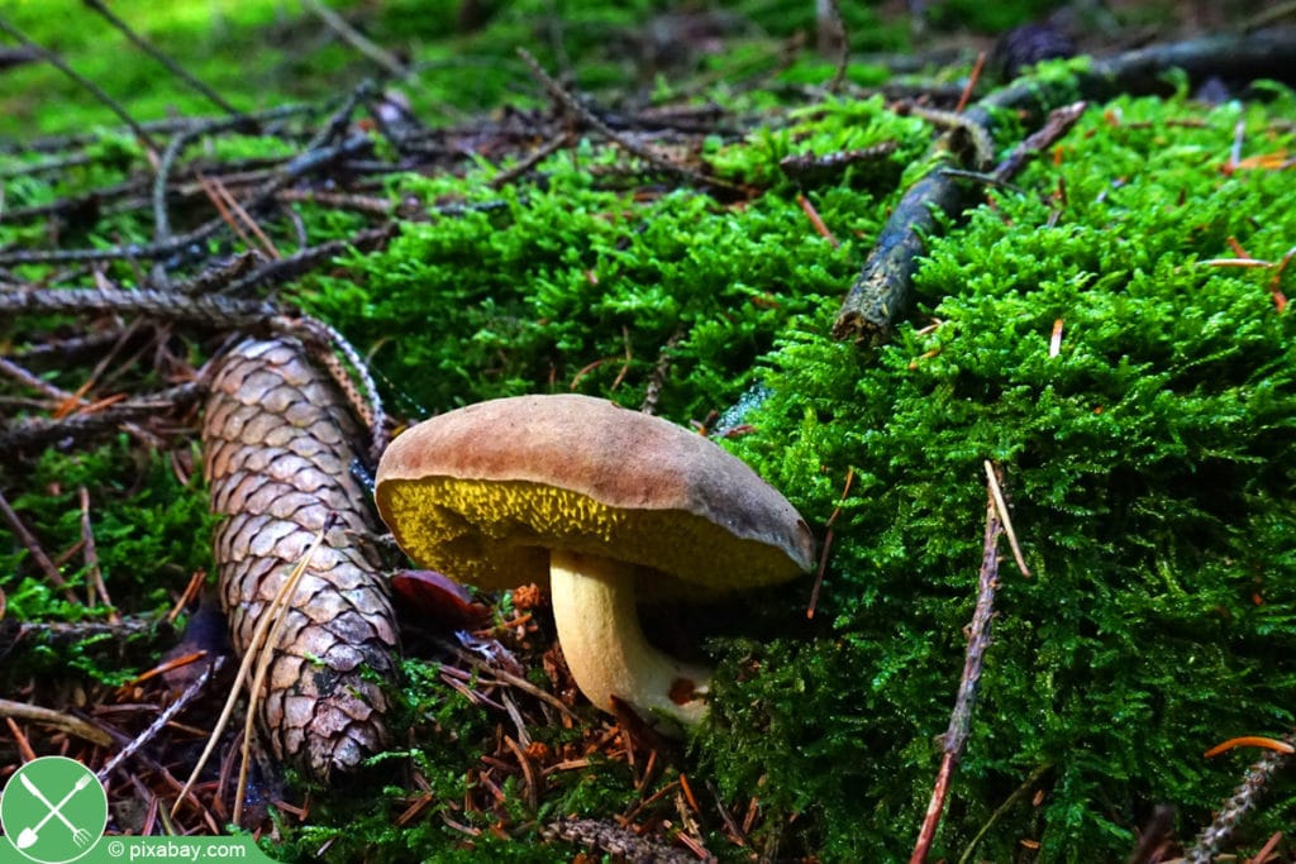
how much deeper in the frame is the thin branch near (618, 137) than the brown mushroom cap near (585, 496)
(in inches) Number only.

6.8

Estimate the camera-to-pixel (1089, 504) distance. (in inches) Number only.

8.8

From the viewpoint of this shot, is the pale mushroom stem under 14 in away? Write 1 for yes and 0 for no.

1

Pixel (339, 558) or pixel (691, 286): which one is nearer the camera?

pixel (339, 558)

